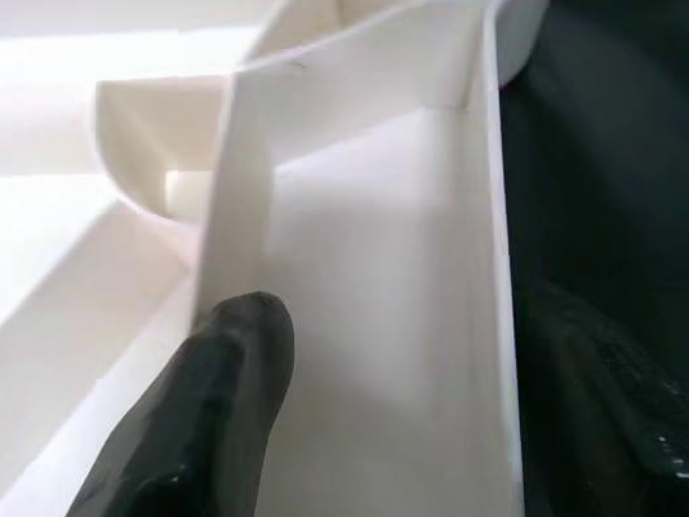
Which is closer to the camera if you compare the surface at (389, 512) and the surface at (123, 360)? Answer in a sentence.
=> Pretty sure it's the surface at (389, 512).
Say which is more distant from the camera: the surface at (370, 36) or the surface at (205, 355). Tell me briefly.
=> Farther: the surface at (370, 36)
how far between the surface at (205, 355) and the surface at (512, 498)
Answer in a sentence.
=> It's about 47mm.
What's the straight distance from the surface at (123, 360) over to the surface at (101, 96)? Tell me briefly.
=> Just about 65mm.
